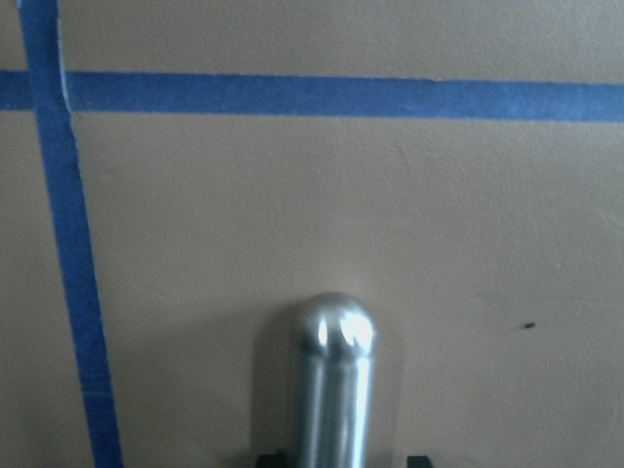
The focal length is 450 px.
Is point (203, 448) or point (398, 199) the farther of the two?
point (203, 448)

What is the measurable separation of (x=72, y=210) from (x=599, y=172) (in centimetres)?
14.7

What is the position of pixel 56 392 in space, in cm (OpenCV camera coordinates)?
(-8.2, 5.0, 14.4)

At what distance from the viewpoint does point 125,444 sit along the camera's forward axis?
15.2 cm

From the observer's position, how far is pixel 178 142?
121 millimetres

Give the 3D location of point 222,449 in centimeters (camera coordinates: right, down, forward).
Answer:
(-3.0, 7.2, 15.3)

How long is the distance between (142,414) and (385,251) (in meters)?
0.095

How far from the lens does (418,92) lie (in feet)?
0.389

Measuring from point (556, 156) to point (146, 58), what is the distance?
0.112m

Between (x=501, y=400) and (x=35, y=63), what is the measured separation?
16.9 cm

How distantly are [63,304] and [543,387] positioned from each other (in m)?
0.154

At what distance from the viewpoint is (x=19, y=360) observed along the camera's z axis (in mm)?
140

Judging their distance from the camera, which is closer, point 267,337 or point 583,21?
point 583,21

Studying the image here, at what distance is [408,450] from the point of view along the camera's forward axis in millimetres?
156

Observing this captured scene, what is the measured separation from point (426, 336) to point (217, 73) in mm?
98

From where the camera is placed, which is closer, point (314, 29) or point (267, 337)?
point (314, 29)

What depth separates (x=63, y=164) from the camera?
122 millimetres

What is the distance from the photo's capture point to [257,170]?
0.124 m

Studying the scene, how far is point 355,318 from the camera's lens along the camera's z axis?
0.135 metres

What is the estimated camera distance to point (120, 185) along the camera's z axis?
124 mm

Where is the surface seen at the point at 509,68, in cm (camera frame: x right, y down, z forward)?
(5.1, -4.4, 11.7)
